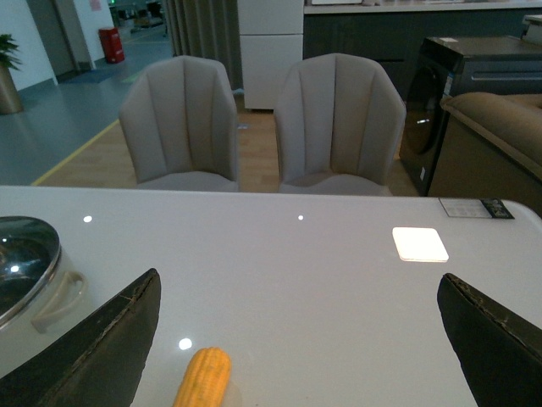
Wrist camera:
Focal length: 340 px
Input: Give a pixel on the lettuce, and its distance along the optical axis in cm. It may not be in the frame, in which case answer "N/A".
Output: N/A
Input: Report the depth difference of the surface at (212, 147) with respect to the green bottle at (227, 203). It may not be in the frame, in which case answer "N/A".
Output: N/A
